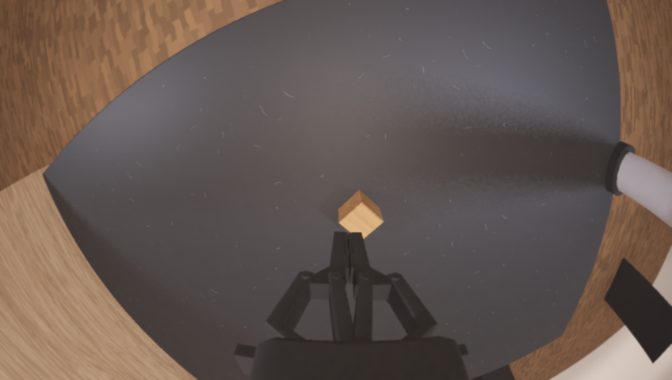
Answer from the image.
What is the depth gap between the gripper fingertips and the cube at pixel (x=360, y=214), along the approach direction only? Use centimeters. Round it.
It's 7 centimeters.
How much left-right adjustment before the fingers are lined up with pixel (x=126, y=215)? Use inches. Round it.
Probably 12 inches to the left.
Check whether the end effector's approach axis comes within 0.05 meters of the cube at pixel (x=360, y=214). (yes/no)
yes
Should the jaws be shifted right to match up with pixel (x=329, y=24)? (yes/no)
no
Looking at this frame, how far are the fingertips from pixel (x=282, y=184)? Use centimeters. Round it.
Pixel (x=282, y=184) is 12 centimeters away.
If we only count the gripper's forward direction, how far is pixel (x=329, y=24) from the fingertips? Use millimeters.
Approx. 106 millimeters.
